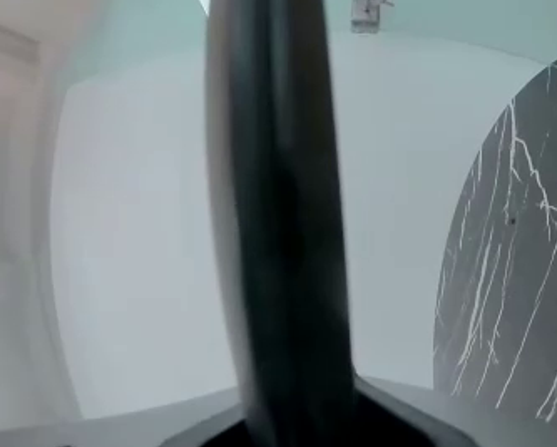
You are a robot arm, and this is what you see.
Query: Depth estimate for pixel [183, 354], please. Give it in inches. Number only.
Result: 35.5
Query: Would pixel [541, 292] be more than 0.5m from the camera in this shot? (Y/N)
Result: N
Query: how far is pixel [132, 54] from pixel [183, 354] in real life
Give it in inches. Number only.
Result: 49.7
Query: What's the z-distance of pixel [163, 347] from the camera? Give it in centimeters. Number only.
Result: 93.1
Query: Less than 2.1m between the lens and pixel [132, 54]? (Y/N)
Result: Y
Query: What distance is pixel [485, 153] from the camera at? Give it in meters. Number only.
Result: 0.435
